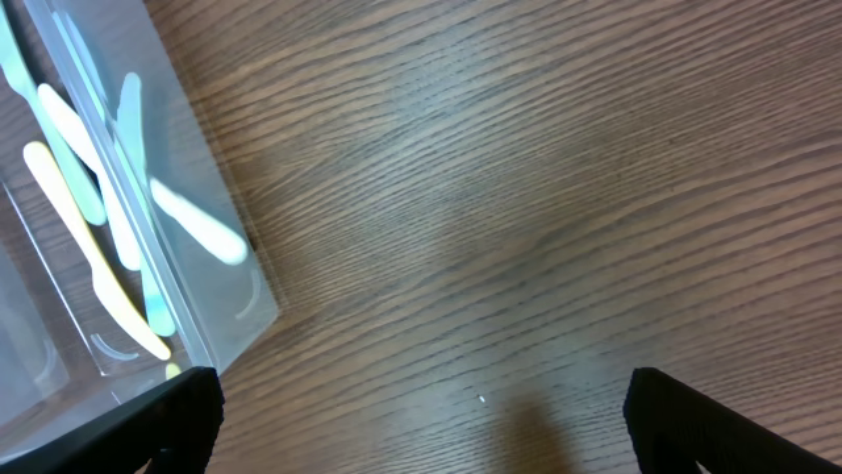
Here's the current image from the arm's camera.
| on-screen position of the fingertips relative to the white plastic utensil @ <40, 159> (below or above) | below |
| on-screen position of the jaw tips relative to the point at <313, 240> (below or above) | below |
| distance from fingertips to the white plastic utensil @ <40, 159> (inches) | 13.3 |
